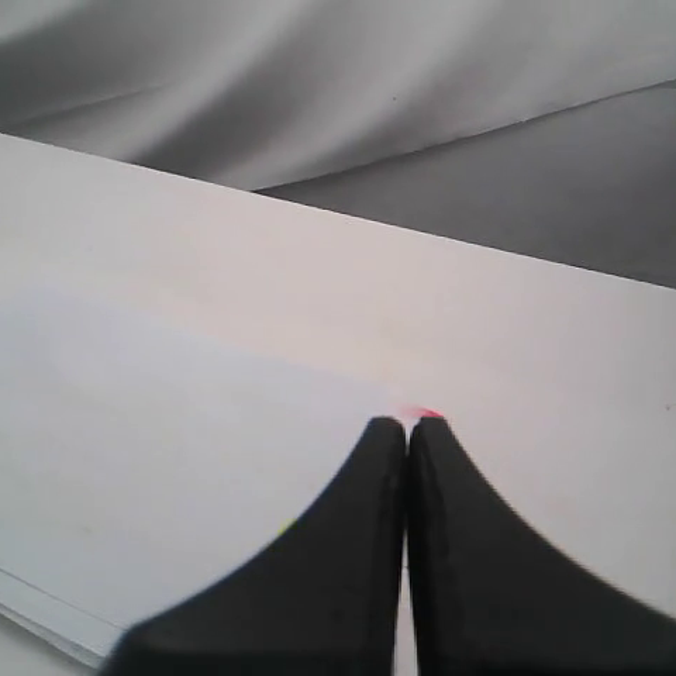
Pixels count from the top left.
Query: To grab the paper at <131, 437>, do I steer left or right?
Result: Left
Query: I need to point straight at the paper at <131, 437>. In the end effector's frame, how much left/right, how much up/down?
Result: Left: 165 mm, down: 154 mm
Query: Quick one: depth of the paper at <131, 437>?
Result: 439 mm
